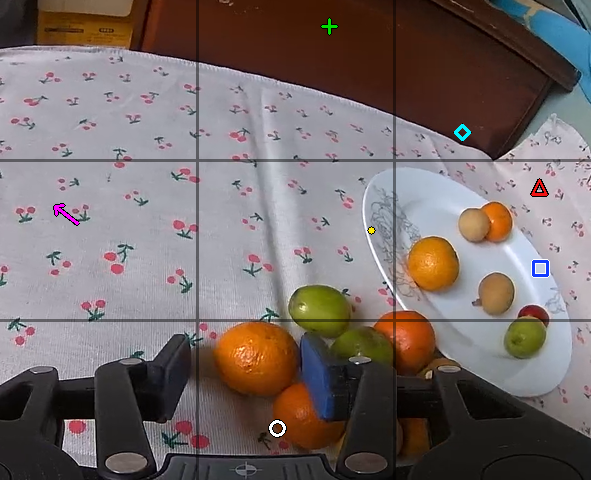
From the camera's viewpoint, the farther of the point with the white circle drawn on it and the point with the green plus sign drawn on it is the point with the green plus sign drawn on it.
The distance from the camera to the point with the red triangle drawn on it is 420 millimetres.
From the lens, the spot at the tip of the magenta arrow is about 187 millimetres away.
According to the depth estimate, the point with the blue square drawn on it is 322 millimetres from the camera.
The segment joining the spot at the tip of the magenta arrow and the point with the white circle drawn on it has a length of 155 millimetres.
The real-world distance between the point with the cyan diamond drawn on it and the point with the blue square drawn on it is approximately 198 millimetres.
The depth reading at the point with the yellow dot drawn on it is 251 millimetres.
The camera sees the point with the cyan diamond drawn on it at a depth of 447 millimetres.
